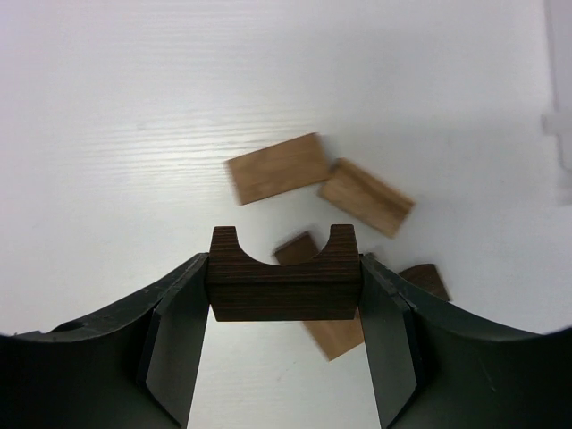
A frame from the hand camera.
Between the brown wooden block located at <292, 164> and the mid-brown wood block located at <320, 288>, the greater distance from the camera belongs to the brown wooden block.
